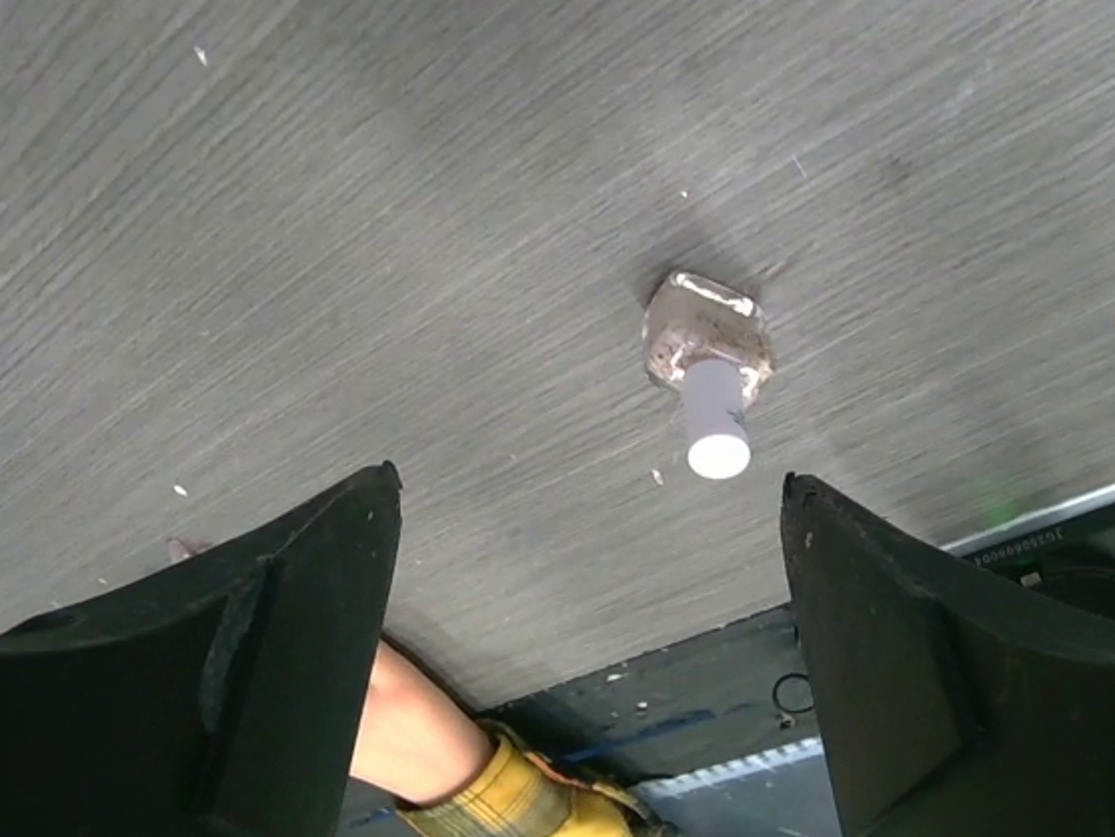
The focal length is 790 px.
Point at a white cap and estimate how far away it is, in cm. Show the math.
Position in the image: (713, 383)
Edges: (686, 422), (742, 417)
Apparent size = √((742 - 686)² + (422 - 417)²) = 56 px
True size ≈ 1.4 cm
Distance from the camera = focal length × true size / apparent size = 790 × 1.4 / 56 = 19.8 cm
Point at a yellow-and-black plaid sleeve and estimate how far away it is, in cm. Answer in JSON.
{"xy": [523, 819], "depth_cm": 38.3}
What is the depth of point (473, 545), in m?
0.320
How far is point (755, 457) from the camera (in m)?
0.286
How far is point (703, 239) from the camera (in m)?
0.231
